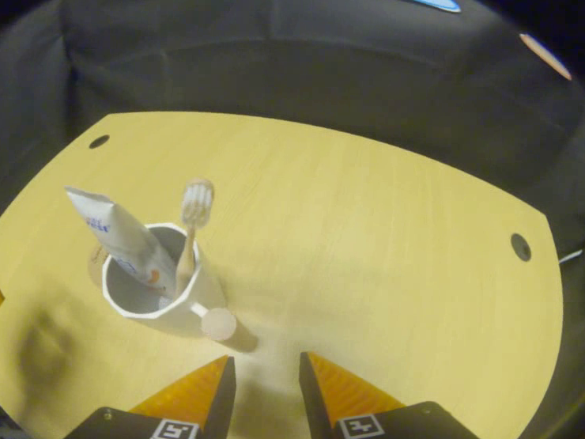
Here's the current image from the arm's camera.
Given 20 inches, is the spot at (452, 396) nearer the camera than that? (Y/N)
Y.
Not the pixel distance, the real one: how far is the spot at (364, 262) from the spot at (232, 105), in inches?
20.3
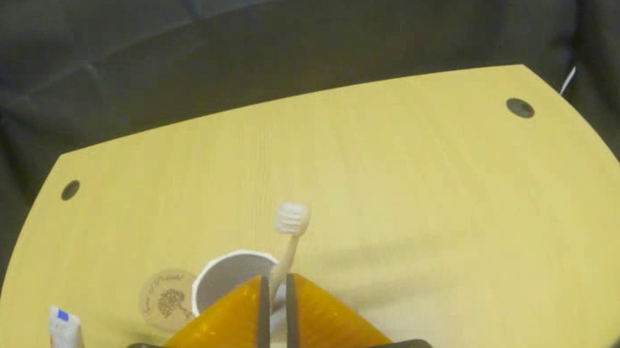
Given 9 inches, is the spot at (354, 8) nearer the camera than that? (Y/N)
N.
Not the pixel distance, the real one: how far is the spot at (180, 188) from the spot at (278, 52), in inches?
12.8
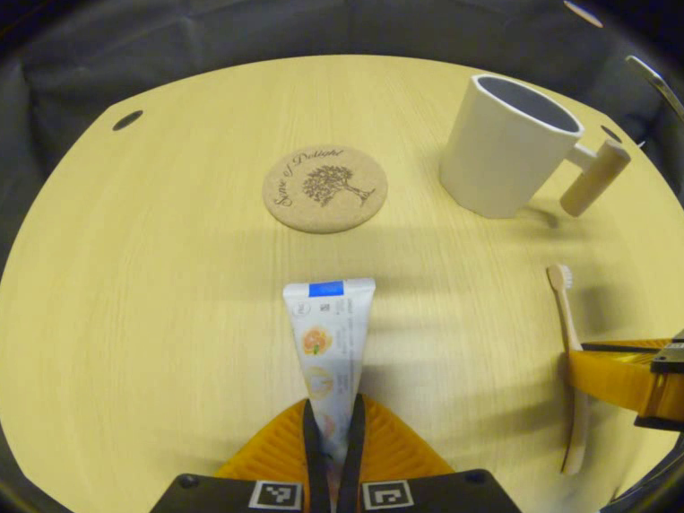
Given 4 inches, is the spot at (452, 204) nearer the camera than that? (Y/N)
N.
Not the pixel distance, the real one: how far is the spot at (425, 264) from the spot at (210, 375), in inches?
8.0
